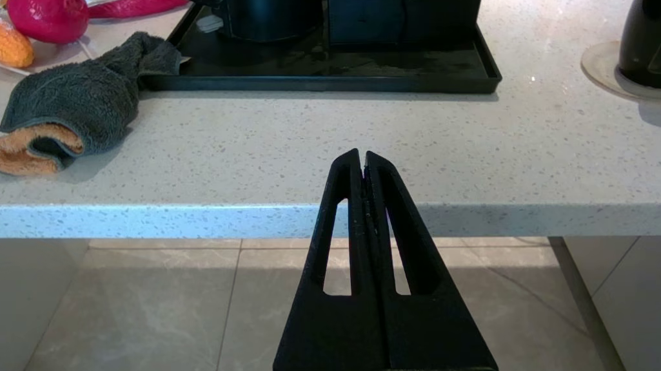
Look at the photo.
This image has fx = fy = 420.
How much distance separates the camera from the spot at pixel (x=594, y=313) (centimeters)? Approx. 124.2cm
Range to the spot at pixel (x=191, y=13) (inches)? Approx. 21.4in
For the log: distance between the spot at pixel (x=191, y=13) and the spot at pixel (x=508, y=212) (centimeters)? Approx. 45.7cm
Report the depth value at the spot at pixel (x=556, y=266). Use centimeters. Approx. 135.0cm
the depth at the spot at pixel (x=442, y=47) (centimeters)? Approx. 47.8cm
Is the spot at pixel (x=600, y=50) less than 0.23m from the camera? No
